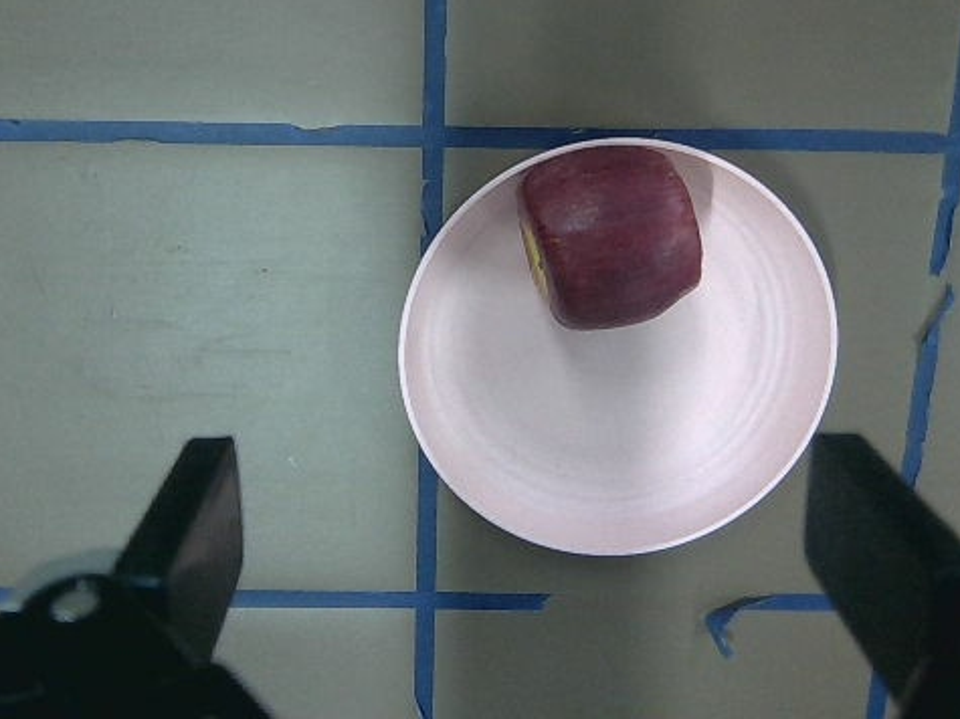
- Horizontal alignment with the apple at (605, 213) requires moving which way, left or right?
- Right
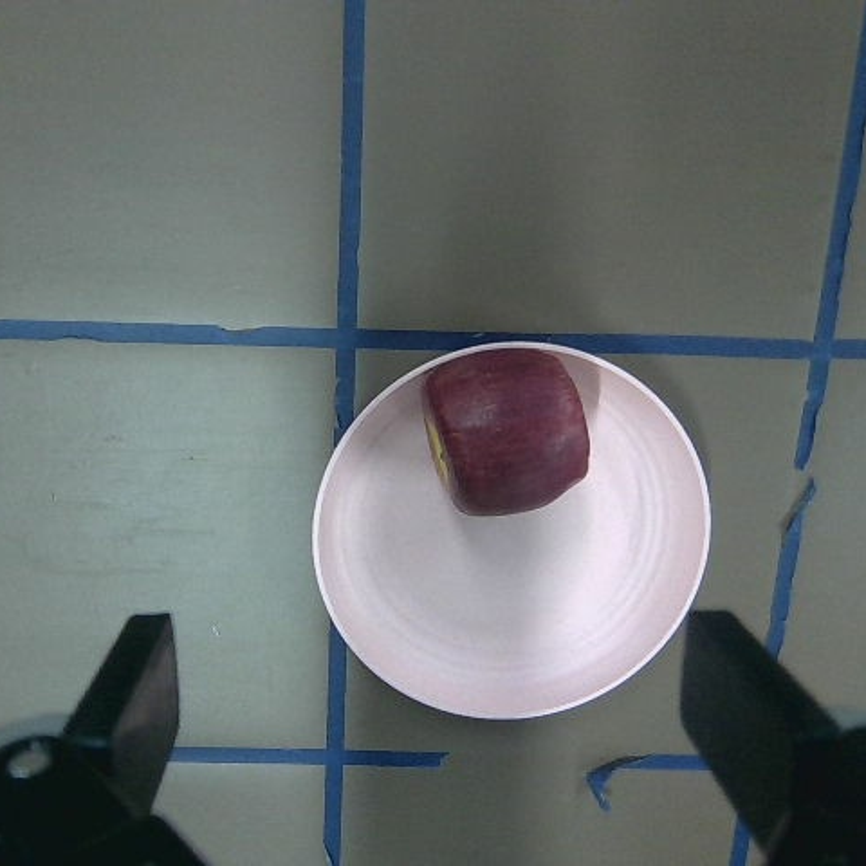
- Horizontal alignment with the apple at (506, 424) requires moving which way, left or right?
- Right
